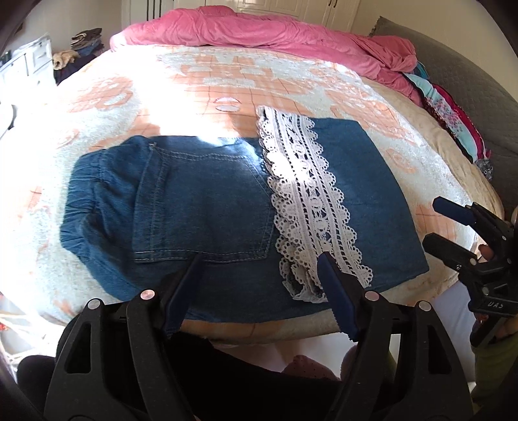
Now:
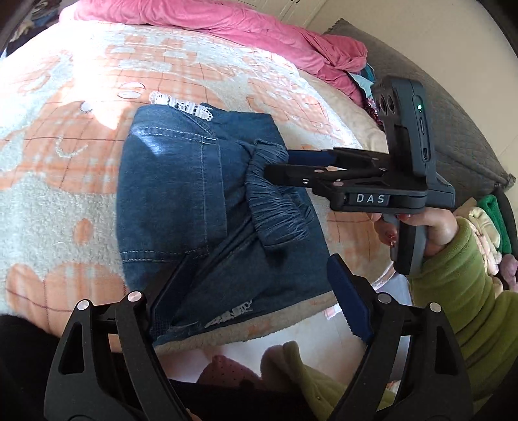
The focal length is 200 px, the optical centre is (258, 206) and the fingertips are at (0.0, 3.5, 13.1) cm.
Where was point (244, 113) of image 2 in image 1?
[338, 119]
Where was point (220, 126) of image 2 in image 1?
[323, 131]
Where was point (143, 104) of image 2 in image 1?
[246, 116]
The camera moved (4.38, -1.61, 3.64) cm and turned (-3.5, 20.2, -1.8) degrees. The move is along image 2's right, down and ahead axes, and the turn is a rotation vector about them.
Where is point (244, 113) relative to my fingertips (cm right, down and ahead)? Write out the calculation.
In image 1: (338, 119)
Lens distortion: too large to triangulate
Estimated depth ≈ 22.5 cm
Right of the camera ≈ -1.7 cm
Down from the camera ≈ -11.3 cm
Offset = (right, down, depth) - fingertips = (-1.7, -11.3, 22.5) - (0.0, 3.5, 13.1) = (-1.7, -14.8, 9.4) cm
Between the fingers? no
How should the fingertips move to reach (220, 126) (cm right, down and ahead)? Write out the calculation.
In image 1: (323, 131)
Lens distortion: too large to triangulate
Estimated depth ≈ 19.0 cm
Right of the camera ≈ -3.9 cm
Down from the camera ≈ -8.1 cm
Offset = (right, down, depth) - fingertips = (-3.9, -8.1, 19.0) - (0.0, 3.5, 13.1) = (-3.9, -11.6, 5.9) cm
Between the fingers? no
